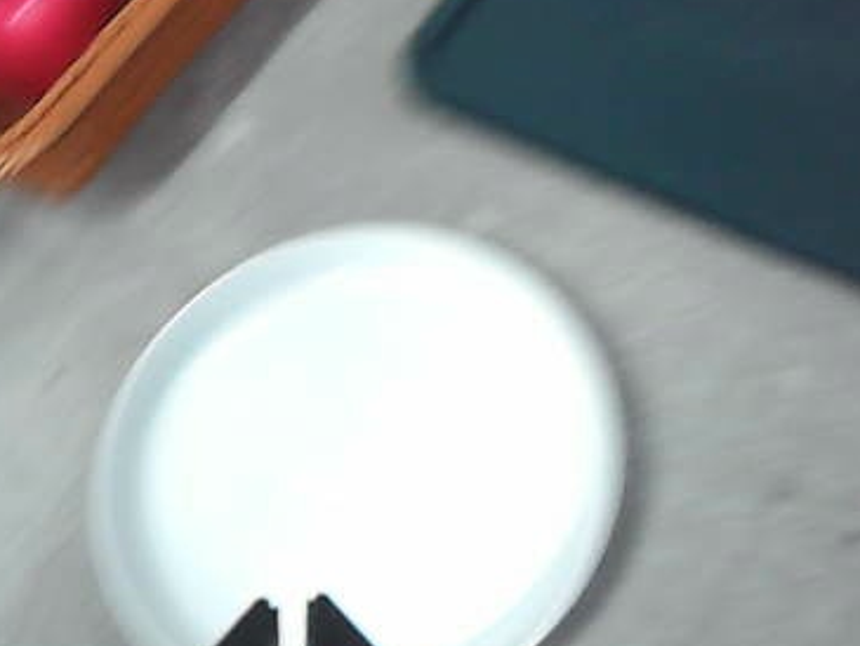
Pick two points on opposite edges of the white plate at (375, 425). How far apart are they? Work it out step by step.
True span ≈ 18.9 cm
Opposite edges: (91, 520), (620, 427)
Span in pixels = √((620 - 91)² + (520 - 427)²) = 537 px
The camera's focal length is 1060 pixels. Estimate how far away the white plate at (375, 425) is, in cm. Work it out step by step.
Distance = focal length × true span / span in pixels = 1060 × 18.9 / 537 = 37.3 cm
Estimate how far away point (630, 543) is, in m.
0.344
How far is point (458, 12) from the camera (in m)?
0.456
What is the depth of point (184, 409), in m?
0.414
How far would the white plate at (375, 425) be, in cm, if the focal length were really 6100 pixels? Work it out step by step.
Distance = focal length × true span / span in pixels = 6100 × 18.9 / 537 = 214.7 cm
